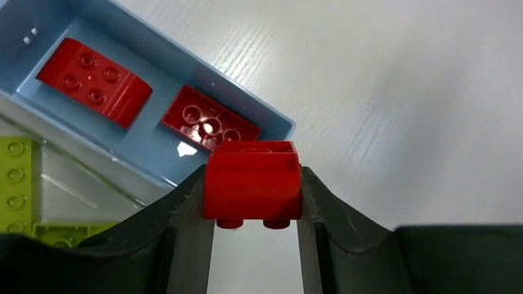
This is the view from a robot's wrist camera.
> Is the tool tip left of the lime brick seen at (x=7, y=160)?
Nope.
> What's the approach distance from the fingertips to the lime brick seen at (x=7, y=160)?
Around 0.041 metres.
